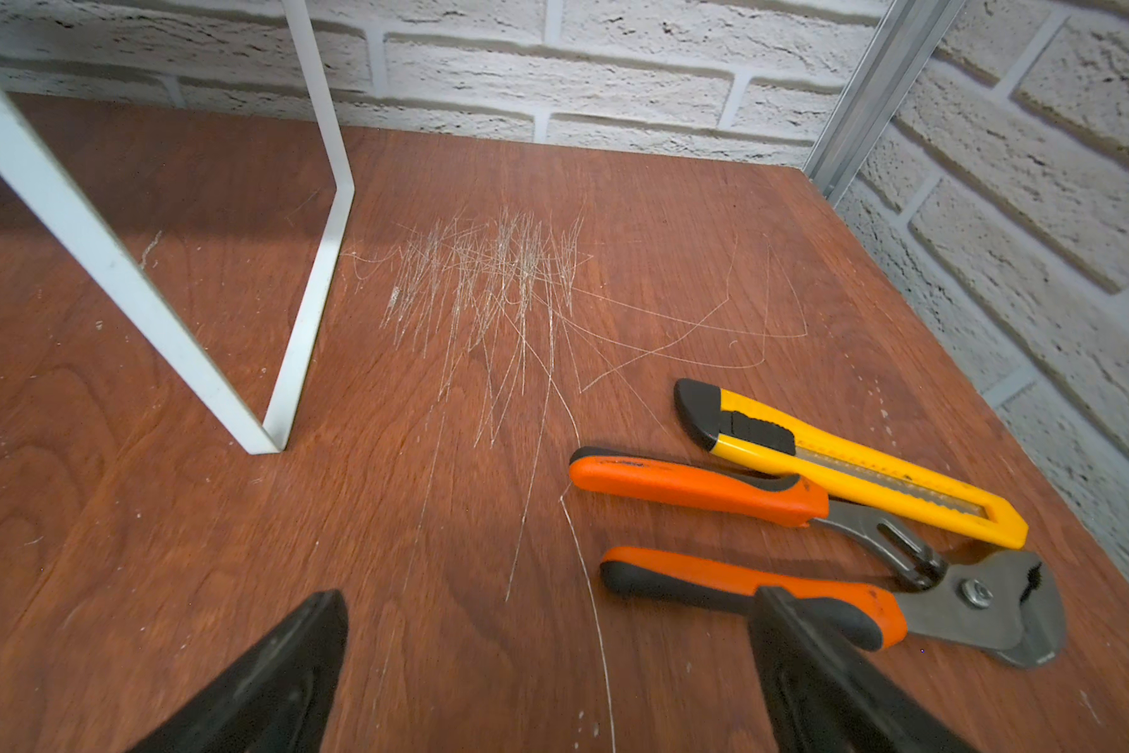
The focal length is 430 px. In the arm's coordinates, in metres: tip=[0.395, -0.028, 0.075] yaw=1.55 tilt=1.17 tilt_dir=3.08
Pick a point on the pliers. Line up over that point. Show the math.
Pliers: pixel (989, 605)
Going straight down, the gripper lands at: (532, 664)
Error right in the image ≈ 0.177 m
Error up in the image ≈ 0.021 m
Image right, in the arm's axes = (cos(yaw), sin(yaw)) = (cos(1.55), sin(1.55)) = (0.021, 1.000)
Image up, in the arm's axes = (-sin(yaw), cos(yaw)) = (-1.000, 0.021)
Move = error right · image right + error up · image up = 0.177 · (0.021, 1.000) + 0.021 · (-1.000, 0.021) = (-0.017, 0.177) m
Goal = tip + move = (0.395, -0.028) + (-0.017, 0.177) = (0.378, 0.149) m
Distance to move = √((-0.017)² + 0.177²) = 0.178 m
Already lined up (within 0.02 m)? 0.178 ≥ 0.02, so no
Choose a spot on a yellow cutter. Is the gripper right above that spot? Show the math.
Yellow cutter: pixel (732, 425)
Going straight down, the gripper lands at: (532, 664)
Error right in the image ≈ 0.090 m
Error up in the image ≈ 0.089 m
Image right, in the arm's axes = (cos(yaw), sin(yaw)) = (cos(1.55), sin(1.55)) = (0.021, 1.000)
Image up, in the arm's axes = (-sin(yaw), cos(yaw)) = (-1.000, 0.021)
Move = error right · image right + error up · image up = 0.090 · (0.021, 1.000) + 0.089 · (-1.000, 0.021) = (-0.087, 0.092) m
Goal = tip + move = (0.395, -0.028) + (-0.087, 0.092) = (0.308, 0.064) m
Distance to move = √((-0.087)² + 0.092²) = 0.127 m
Lined up (within 0.02 m)? 0.127 ≥ 0.02, so no
